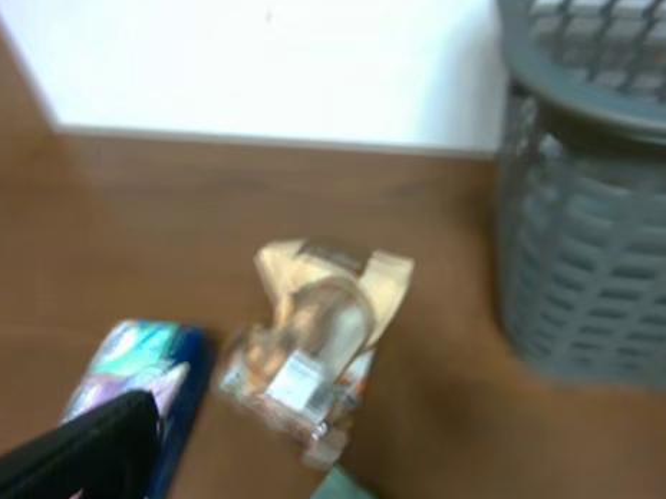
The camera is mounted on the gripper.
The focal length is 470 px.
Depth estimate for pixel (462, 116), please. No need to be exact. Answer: Roughly 23 inches
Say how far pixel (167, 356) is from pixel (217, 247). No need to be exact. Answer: Roughly 7 inches
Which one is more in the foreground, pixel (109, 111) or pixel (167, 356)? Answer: Pixel (167, 356)
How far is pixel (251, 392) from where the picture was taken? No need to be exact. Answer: Roughly 14 inches
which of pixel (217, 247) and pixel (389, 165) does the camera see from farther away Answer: Pixel (389, 165)
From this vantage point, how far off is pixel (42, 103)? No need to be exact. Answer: Roughly 28 inches
